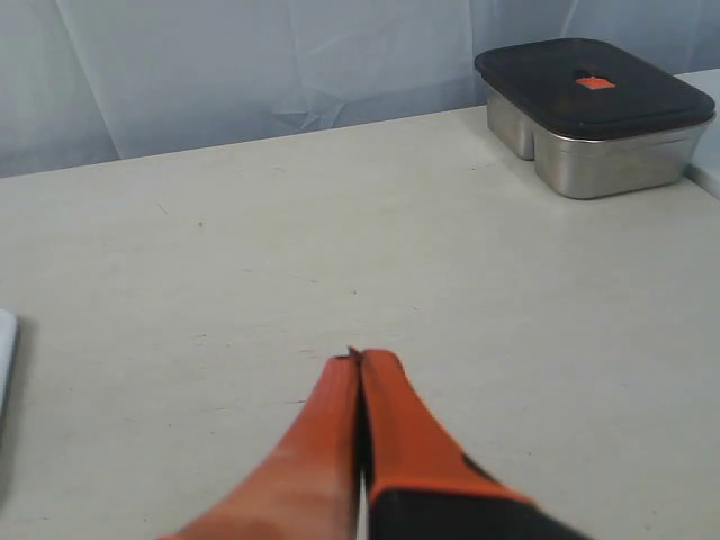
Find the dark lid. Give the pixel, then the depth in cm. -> (592, 83), 50.8 cm
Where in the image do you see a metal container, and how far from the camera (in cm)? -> (592, 146), 44.5 cm
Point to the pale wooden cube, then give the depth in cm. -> Not in the image
